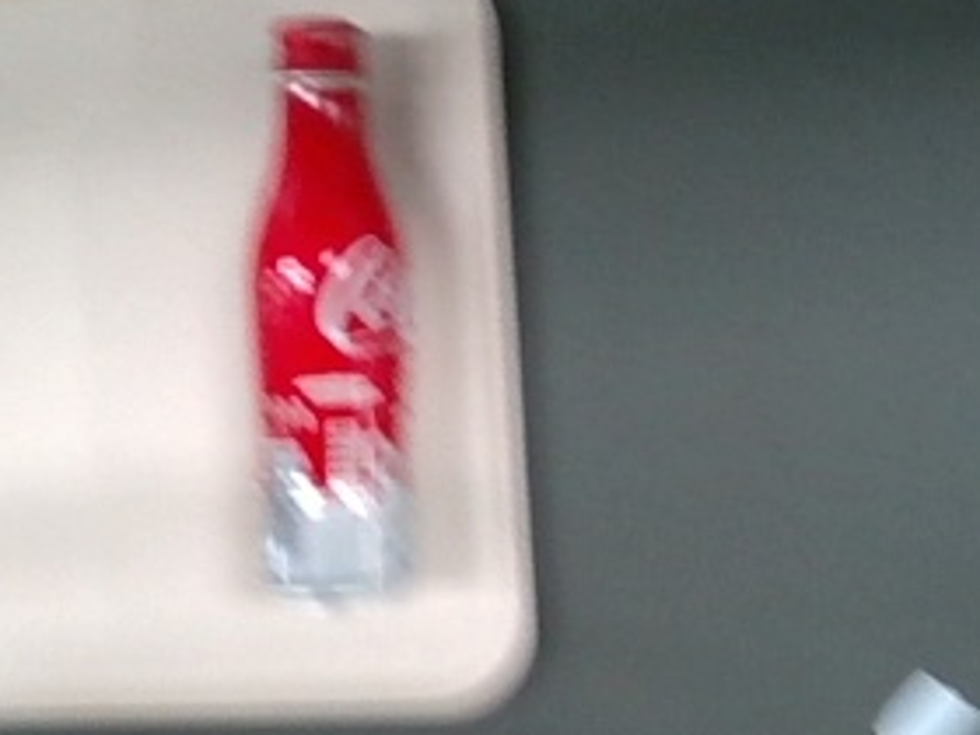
Which direction, left or right, would you tug the cap at <309, 43> to get it farther from the middle of the image?
left
Reading the picture as a north-up map, is the cap at <309, 43> further south than the bottle at <334, 264>?
no
Suppose the robot wants the bottle at <334, 264> to leave its view as fast as possible. Should it rotate the camera left or right?
right
